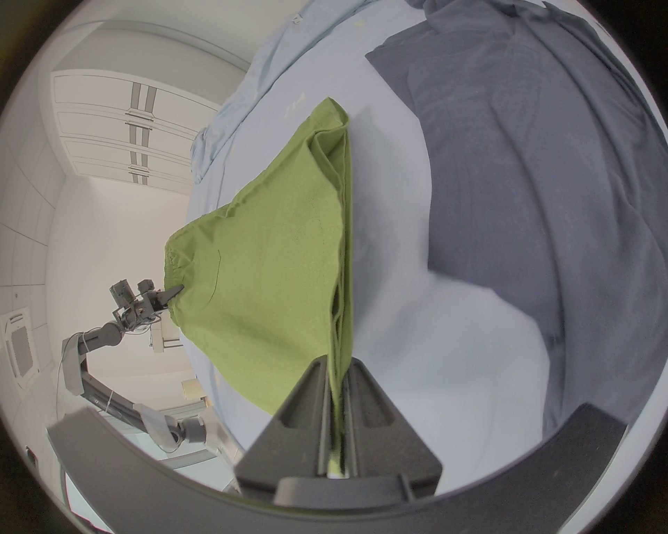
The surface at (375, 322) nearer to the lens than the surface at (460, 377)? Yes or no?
No
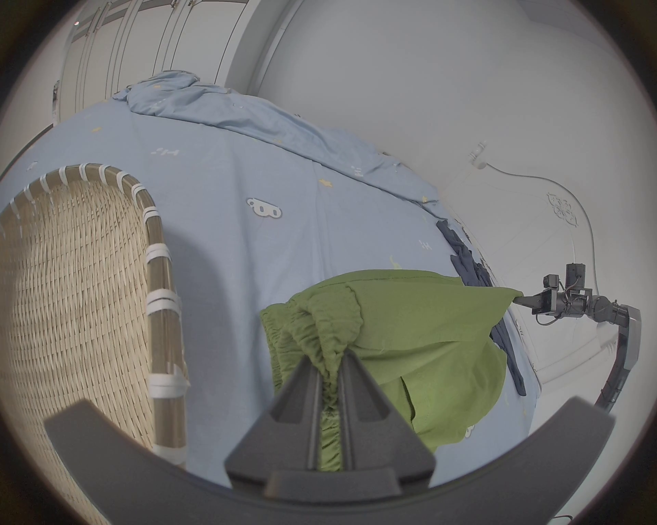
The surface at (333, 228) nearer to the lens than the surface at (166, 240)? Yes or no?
No
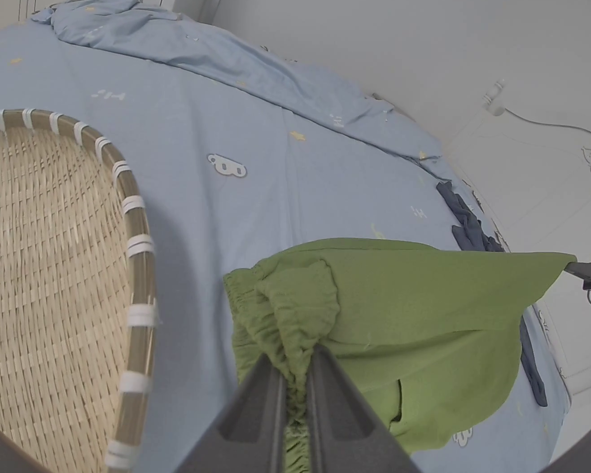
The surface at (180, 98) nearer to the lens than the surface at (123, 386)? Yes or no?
No
